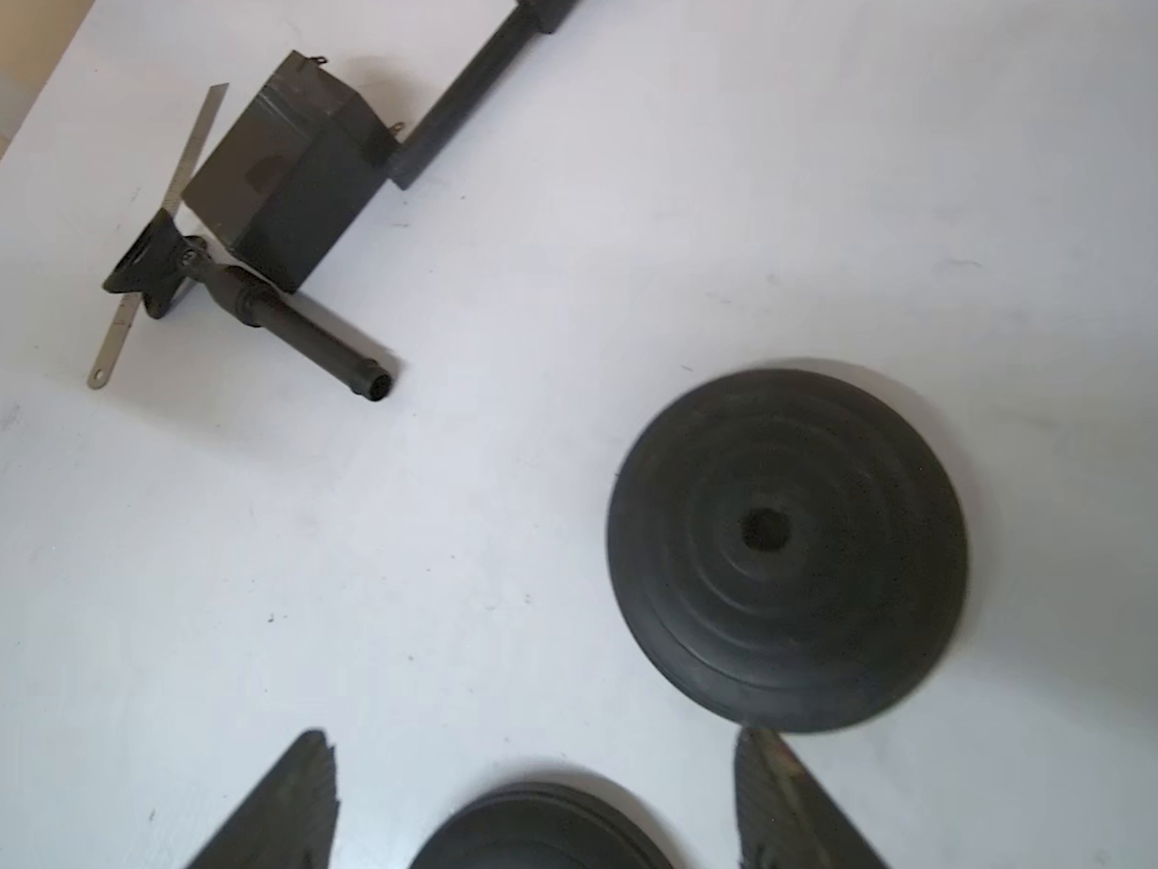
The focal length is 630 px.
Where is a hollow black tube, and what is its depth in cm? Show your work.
Pixel: (429, 136)
Edges: (393, 180), (532, 13)
Size in the image = √((532 - 393)² + (180 - 13)²) = 217 px
Physical size ≈ 11.0 cm
Distance = focal length · physical size / size in the image = 630 · 11.0 / 217 = 31.9 cm
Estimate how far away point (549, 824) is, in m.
0.203
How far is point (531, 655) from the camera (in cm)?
23.6
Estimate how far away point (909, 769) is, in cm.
18.5
